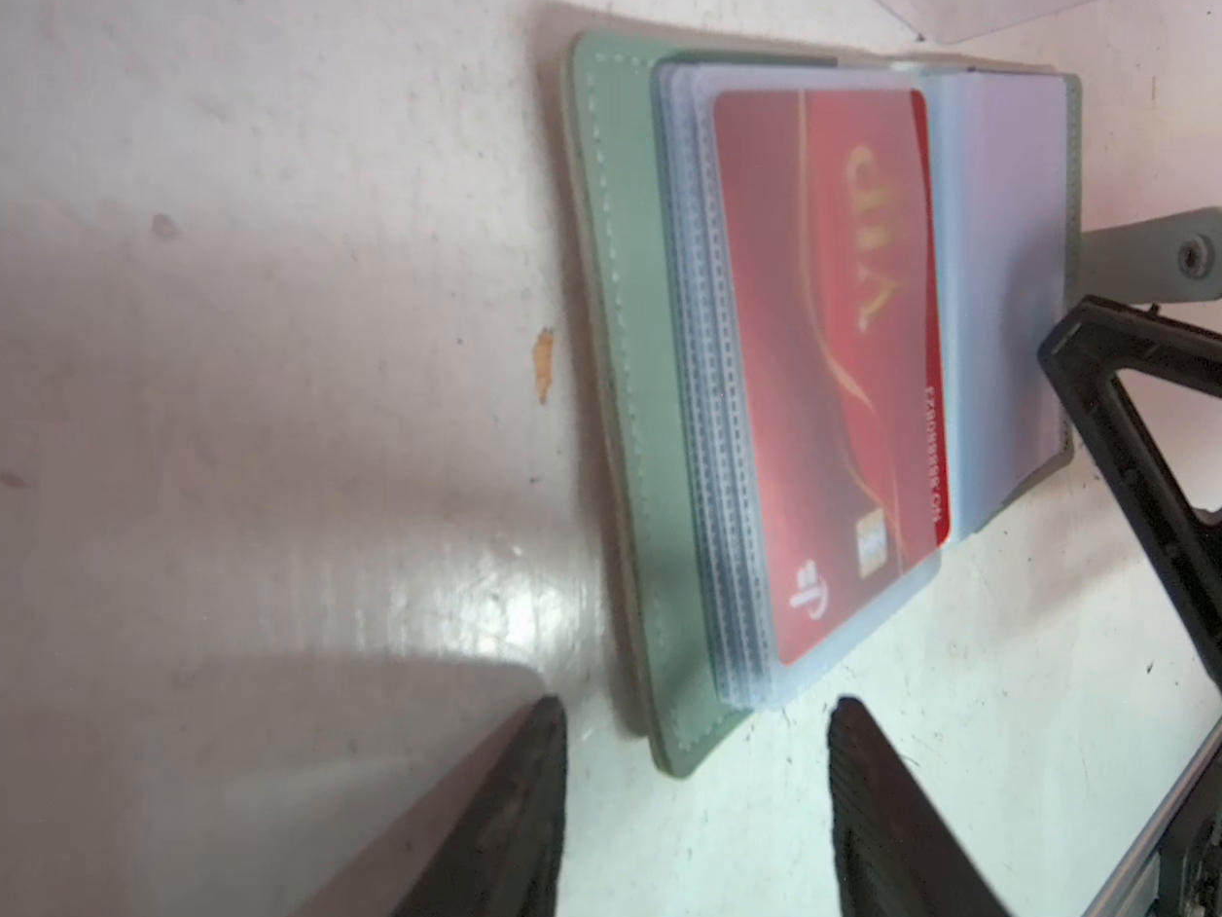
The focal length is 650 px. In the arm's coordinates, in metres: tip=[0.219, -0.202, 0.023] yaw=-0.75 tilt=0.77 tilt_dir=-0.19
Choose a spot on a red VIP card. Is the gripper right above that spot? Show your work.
Red VIP card: at (831, 360)
Spot straight below the gripper: (636, 701)
Gap right in the picture ≈ 0.036 m
Gap up in the picture ≈ 0.050 m
Picture right, in the arm's axes = (cos(yaw), sin(yaw)) = (cos(-0.75), sin(-0.75)) = (0.732, -0.682)
Picture up, in the arm's axes = (-sin(yaw), cos(yaw)) = (0.682, 0.732)
Move = gap right · picture right + gap up · picture up = 0.036 · (0.732, -0.682) + 0.050 · (0.682, 0.732) = (0.060, 0.012) m
Target = tip + move = (0.219, -0.202) + (0.060, 0.012) = (0.279, -0.190) m
Distance to move = √(0.060² + 0.012²) = 0.061 m
Lined up (within 0.02 m)? 0.061 ≥ 0.02, so no
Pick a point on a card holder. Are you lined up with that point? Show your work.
Card holder: at (617, 321)
Spot straight below the gripper: (636, 701)
Gap right in the picture ≈ -0.005 m
Gap up in the picture ≈ 0.057 m
Picture right, in the arm's axes = (cos(yaw), sin(yaw)) = (cos(-0.75), sin(-0.75)) = (0.732, -0.682)
Picture up, in the arm's axes = (-sin(yaw), cos(yaw)) = (0.682, 0.732)
Move = gap right · picture right + gap up · picture up = -0.005 · (0.732, -0.682) + 0.057 · (0.682, 0.732) = (0.035, 0.045) m
Target = tip + move = (0.219, -0.202) + (0.035, 0.045) = (0.254, -0.157) m
Distance to move = √(0.035² + 0.045²) = 0.057 m
Lined up (within 0.02 m)? 0.057 ≥ 0.02, so no
